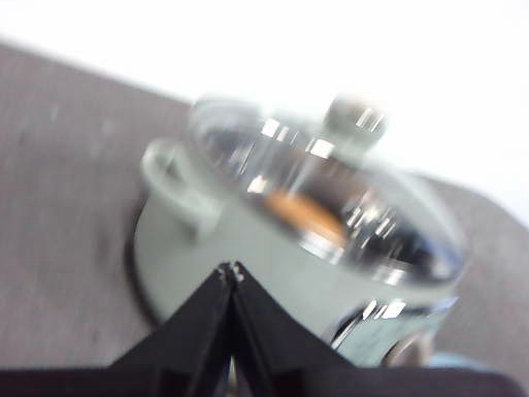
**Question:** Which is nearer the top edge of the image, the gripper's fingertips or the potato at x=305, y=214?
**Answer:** The potato at x=305, y=214.

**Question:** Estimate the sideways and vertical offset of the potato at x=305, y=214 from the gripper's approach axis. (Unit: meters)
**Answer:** Right: 0.059 m, down: 0.079 m.

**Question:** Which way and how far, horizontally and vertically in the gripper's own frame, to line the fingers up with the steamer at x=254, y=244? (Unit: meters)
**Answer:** Right: 0.015 m, down: 0.062 m.

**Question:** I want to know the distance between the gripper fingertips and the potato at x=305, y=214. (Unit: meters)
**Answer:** Approx. 0.239 m.

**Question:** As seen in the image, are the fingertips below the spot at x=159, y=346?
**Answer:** No.

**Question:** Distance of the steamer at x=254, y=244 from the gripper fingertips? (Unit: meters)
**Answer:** Approx. 0.150 m.

